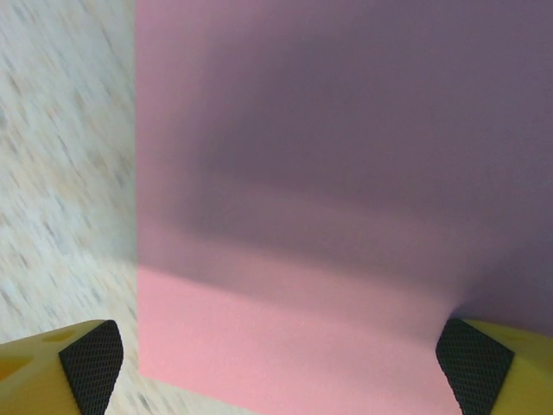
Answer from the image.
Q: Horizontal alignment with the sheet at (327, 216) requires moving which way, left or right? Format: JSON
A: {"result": "right"}
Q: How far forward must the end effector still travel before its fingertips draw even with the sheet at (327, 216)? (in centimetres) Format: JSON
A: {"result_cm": 1.6}
